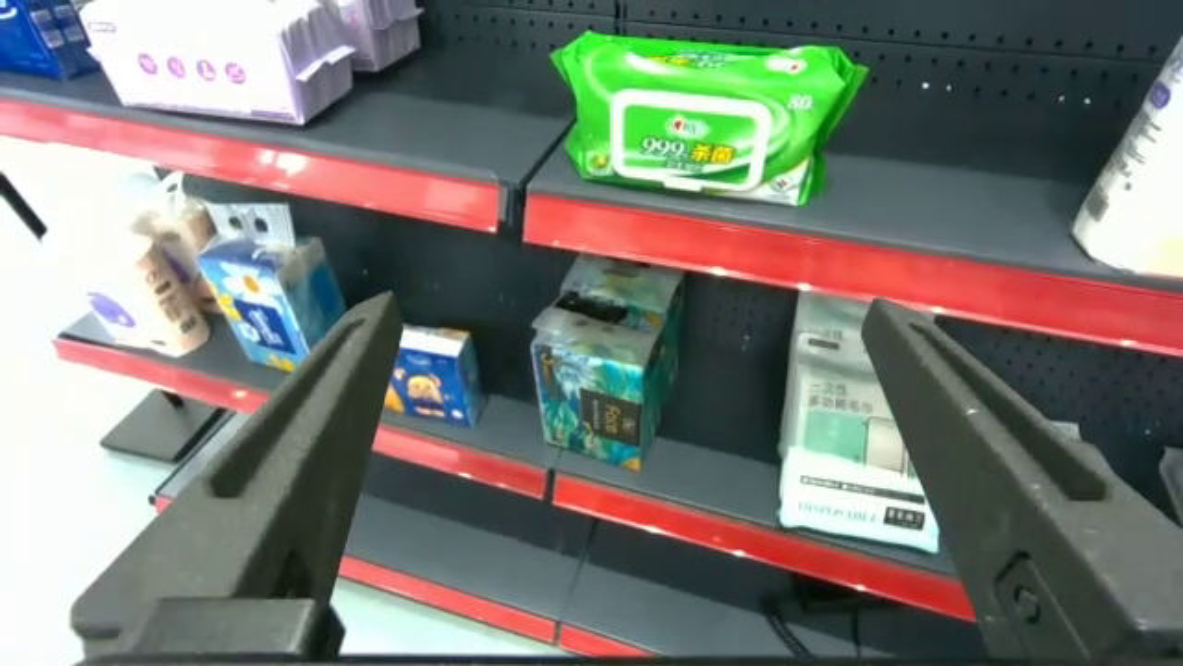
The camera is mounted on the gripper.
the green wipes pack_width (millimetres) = 103
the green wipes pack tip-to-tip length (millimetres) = 186
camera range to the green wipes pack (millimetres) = 430
